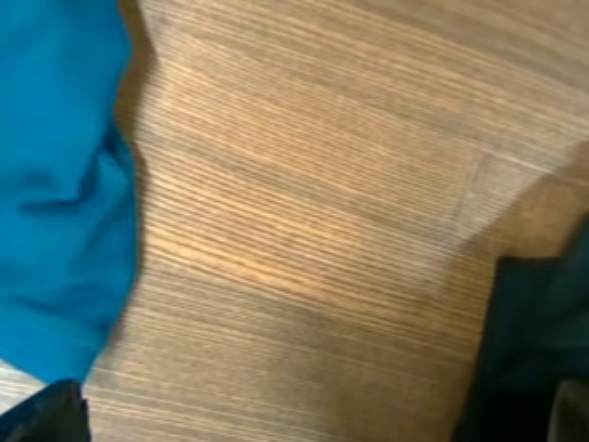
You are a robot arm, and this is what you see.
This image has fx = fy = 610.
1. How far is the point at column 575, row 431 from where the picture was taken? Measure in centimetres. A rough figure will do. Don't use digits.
nine centimetres
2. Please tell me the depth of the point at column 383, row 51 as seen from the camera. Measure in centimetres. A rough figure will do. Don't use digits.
twenty-eight centimetres
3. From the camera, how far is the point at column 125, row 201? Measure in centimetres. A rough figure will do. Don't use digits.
twenty-five centimetres
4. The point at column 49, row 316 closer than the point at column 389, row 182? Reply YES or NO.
YES
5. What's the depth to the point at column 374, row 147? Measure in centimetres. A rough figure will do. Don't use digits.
twenty-nine centimetres
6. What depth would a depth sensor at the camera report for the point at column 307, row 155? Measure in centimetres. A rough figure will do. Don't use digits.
twenty-eight centimetres
